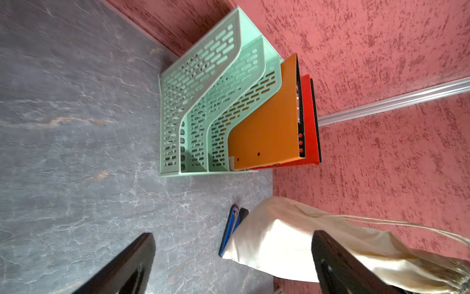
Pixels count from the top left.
<question>quick check: the orange folder at x=263, y=139 left or right of the tool tip</question>
<answer>right</answer>
<question>Advance the TCP 14cm along its approach direction: would it remain short of the orange folder at x=263, y=139? Reply YES or NO.</question>
<answer>YES</answer>
